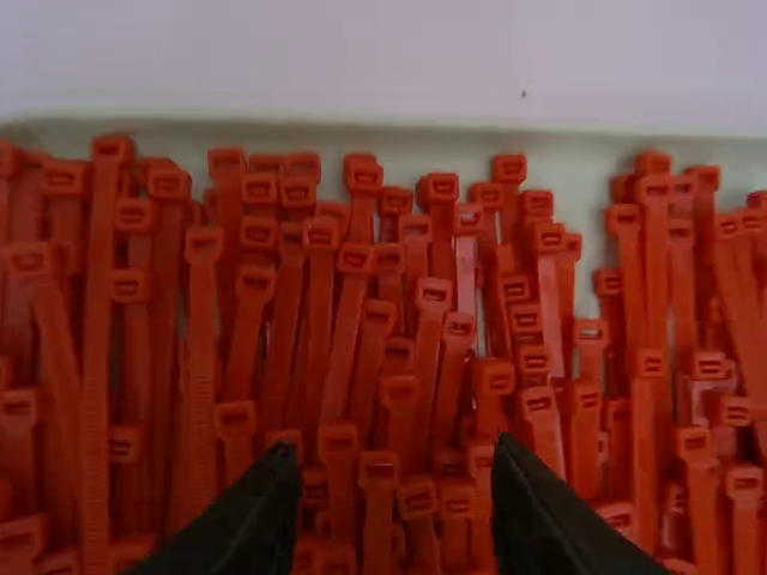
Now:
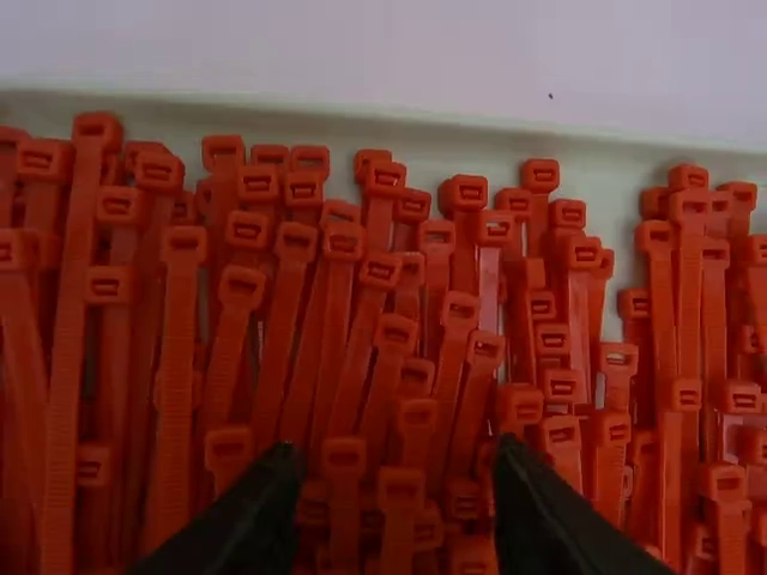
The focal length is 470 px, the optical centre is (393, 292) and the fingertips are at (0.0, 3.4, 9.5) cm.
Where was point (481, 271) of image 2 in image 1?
[457, 258]
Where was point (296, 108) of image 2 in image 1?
[289, 119]
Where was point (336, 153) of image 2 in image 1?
[326, 158]
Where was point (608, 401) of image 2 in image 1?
[582, 373]
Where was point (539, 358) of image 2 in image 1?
[515, 336]
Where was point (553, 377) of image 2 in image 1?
[527, 353]
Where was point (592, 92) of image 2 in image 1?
[560, 89]
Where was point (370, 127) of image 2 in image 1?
[356, 133]
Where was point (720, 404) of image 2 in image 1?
[689, 371]
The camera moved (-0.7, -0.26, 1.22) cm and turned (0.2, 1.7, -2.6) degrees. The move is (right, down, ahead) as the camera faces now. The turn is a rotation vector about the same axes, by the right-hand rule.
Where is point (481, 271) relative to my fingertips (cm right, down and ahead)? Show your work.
Same point in image 1: (457, 258)
Lens distortion: small
Without the rotation = (457, 258) rotated by (-0.2, -1.7, 2.6) degrees = (444, 262)
Parallax in x = 444 - 481 = -37 px
Pixels from centre = 444 - 393 = 51 px
Depth = (focal length * move right - pixels from centre * move ahead) / parallax = (470 * (-0.7) - 51 * 1.22) / (-37) = (-329 - 62.22) / (-37) = -391.22 / (-37) = 10.6 cm
Right of the camera = (x - centre x) * depth / focal length = (481 - 393) * 10.6 / 470 = 2.0 cm
Down from the camera = (y - centre y) * depth / focal length = (271 - 292) * 10.6 / 470 = -0.5 cm
Offset = (right, down, depth) - fingertips = (2.0, -0.5, 10.6) - (0.0, 3.4, 9.5) = (2.0, -3.9, 1.1) cm
Would closing now pinch that exact spot? no
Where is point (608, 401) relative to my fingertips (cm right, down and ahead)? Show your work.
Same point in image 1: (582, 373)
Lens distortion: small
Without the rotation = (582, 373) rotated by (-0.2, -1.7, 2.6) degrees = (562, 382)
Parallax in x = 562 - 608 = -46 px
Pixels from centre = 562 - 393 = 169 px
Depth = (focal length * move right - pixels from centre * move ahead) / parallax = (470 * (-0.7) - 169 * 1.22) / (-46) = (-329 - 206.18) / (-46) = -535.18 / (-46) = 11.6 cm
Right of the camera = (x - centre x) * depth / focal length = (608 - 393) * 11.6 / 470 = 5.3 cm
Down from the camera = (y - centre y) * depth / focal length = (401 - 292) * 11.6 / 470 = 2.7 cm
Offset = (right, down, depth) - fingertips = (5.3, 2.7, 11.6) - (0.0, 3.4, 9.5) = (5.3, -0.7, 2.1) cm
Would closing now pinch that exact spot? no
